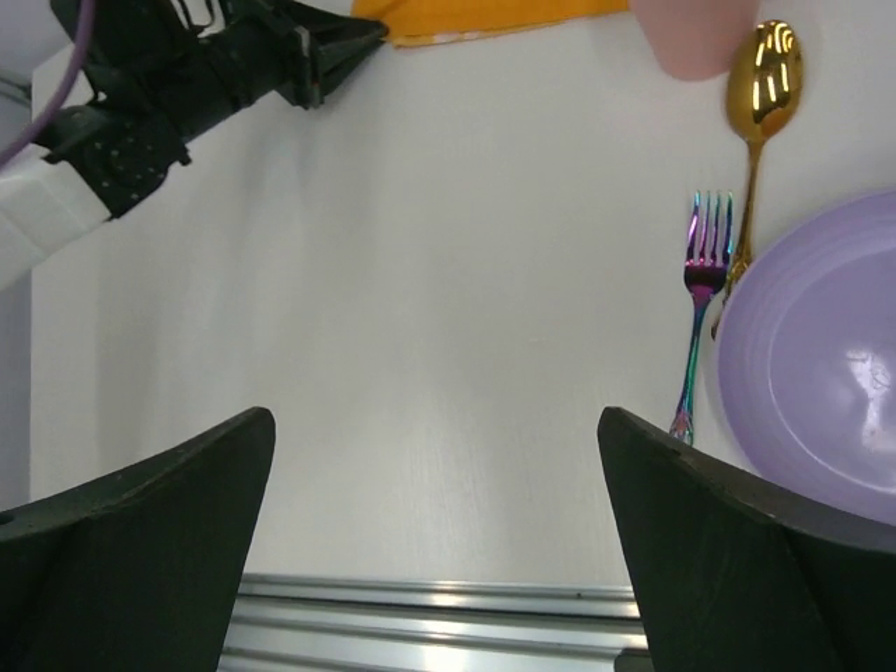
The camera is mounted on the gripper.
If the gold utensil near (x=766, y=73) were reflected across the gripper in the camera view, which side of the gripper would it end up on, left or right? -> left
To crop the fork near (x=707, y=262) out of the photo while keeping the gold utensil near (x=766, y=73), which edge should you trim from: bottom or top? -> bottom
If I poke the fork near (x=707, y=262) on its right side, will it slide toward the centre of the photo? -> yes
If a gradient fades the image to black at its bottom edge, which of the gold utensil near (x=766, y=73) or the fork near (x=707, y=262) would be dimmed more? -> the fork
